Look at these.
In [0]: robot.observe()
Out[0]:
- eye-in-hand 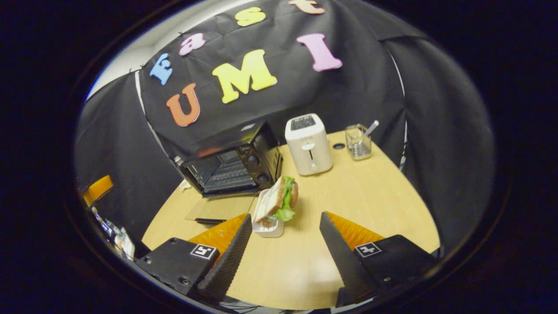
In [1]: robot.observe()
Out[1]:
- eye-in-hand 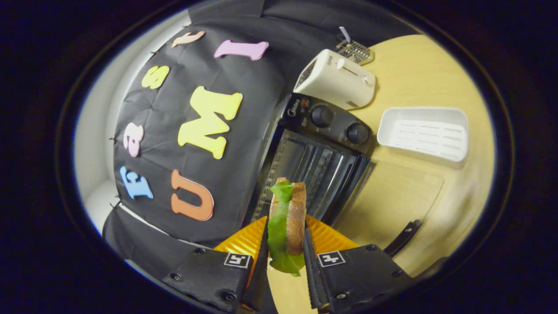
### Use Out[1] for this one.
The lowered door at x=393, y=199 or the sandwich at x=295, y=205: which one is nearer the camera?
the sandwich

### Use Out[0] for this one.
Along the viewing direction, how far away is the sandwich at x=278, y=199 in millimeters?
248 mm

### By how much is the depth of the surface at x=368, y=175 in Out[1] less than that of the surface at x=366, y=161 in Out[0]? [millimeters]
174 mm

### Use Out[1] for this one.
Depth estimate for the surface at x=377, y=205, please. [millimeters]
202 mm

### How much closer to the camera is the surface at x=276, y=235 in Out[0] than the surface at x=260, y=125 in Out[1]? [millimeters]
359 mm

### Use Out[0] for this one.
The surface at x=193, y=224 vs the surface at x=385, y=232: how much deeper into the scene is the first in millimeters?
237 mm

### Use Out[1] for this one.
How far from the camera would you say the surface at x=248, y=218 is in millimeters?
207 mm

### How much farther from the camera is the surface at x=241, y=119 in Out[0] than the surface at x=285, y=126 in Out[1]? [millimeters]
636 mm

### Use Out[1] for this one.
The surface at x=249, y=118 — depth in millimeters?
631 mm

